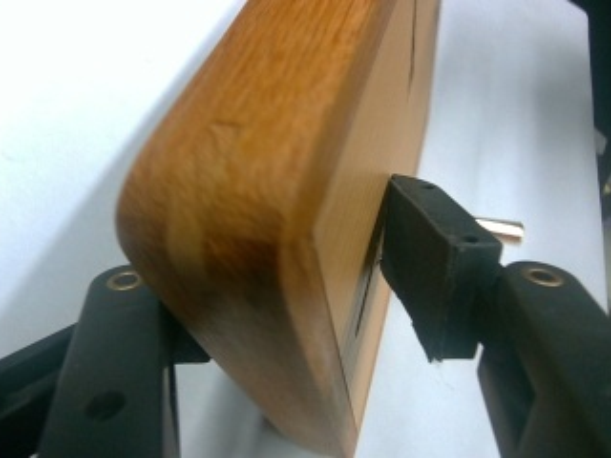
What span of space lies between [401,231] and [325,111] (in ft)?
0.16

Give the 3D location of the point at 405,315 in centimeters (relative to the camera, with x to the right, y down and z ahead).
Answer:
(4.1, 3.6, 17.4)

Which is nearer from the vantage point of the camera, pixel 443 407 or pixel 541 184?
pixel 443 407

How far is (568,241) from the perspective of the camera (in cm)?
23.1

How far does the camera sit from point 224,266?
0.158 feet

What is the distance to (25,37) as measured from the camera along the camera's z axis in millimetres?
167

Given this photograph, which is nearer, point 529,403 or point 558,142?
point 529,403

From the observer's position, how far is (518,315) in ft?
0.22

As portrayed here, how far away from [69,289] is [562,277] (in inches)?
5.27

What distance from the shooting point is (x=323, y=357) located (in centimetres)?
6.5

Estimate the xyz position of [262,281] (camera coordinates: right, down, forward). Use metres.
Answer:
(-0.005, 0.006, 0.049)

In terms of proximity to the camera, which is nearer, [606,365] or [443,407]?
[606,365]

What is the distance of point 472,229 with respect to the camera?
0.263 feet

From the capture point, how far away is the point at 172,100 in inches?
7.07

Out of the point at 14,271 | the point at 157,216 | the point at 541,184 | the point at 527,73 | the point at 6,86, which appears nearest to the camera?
the point at 157,216

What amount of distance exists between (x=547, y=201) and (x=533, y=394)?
0.672 ft

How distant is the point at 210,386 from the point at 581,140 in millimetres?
283

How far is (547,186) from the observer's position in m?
0.25

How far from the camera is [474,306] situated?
7.9 cm

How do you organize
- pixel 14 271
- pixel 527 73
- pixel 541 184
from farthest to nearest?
pixel 527 73 > pixel 541 184 > pixel 14 271

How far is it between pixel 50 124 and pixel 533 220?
237 millimetres

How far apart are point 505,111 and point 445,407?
193 mm

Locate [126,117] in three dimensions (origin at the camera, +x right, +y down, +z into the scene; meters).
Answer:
(-0.074, -0.046, 0.167)
